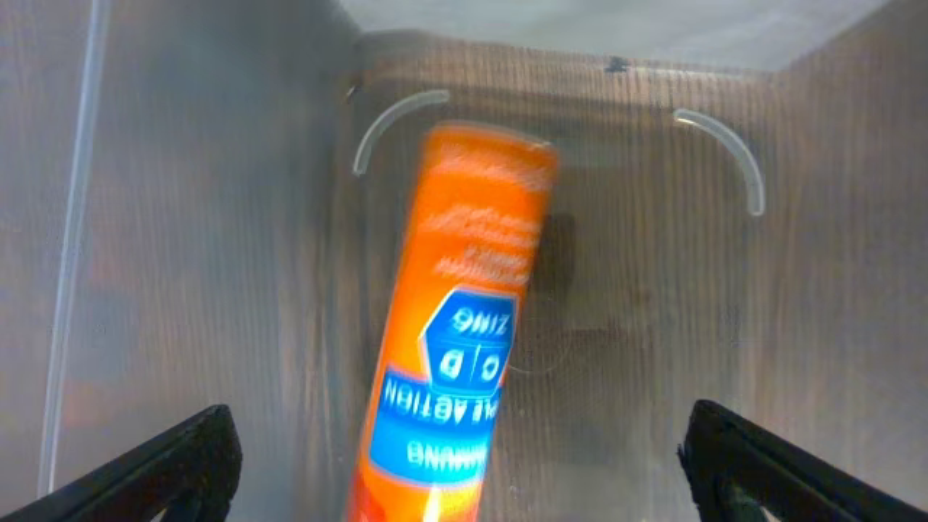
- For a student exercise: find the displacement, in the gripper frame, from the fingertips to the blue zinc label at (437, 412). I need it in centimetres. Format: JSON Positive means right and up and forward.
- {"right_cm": -0.5, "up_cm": 0.4, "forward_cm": 0.1}
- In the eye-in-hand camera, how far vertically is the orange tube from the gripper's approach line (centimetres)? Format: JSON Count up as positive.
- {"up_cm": 4.8}
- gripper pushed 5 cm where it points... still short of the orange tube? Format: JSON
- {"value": false}
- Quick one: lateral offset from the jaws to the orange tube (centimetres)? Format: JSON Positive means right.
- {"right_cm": 0.5}
